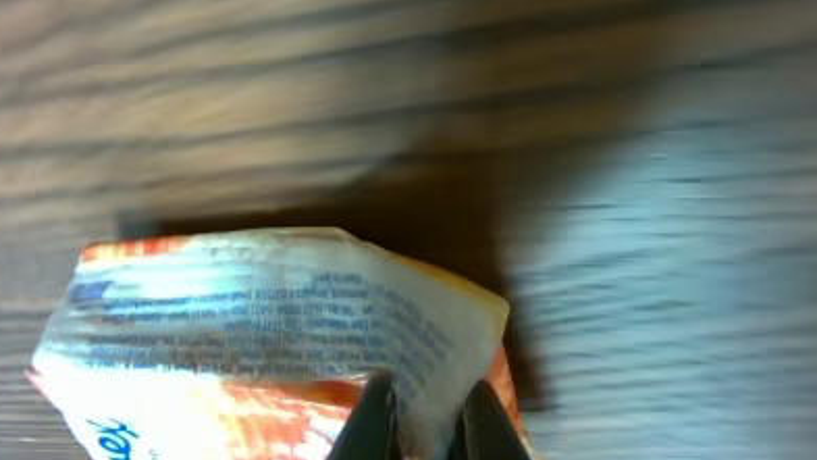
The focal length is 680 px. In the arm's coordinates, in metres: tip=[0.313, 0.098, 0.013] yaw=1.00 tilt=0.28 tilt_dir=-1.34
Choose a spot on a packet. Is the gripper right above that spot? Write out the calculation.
Packet: pixel (219, 336)
Going straight down, the gripper lands at: (427, 418)
Gap right in the picture ≈ -0.031 m
Gap up in the picture ≈ 0.006 m
Picture right, in the arm's axes = (cos(yaw), sin(yaw)) = (cos(1.00), sin(1.00)) = (0.540, 0.841)
Picture up, in the arm's axes = (-sin(yaw), cos(yaw)) = (-0.841, 0.540)
Move = gap right × picture right + gap up × picture up = -0.031 × (0.540, 0.841) + 0.006 × (-0.841, 0.540) = (-0.022, -0.023) m
New position = tip + move = (0.313, 0.098) + (-0.022, -0.023) = (0.291, 0.075) m
Length of the move = √((-0.022)² + (-0.023)²) = 0.032 m
Lined up (within 0.02 m)? 0.032 ≥ 0.02, so no
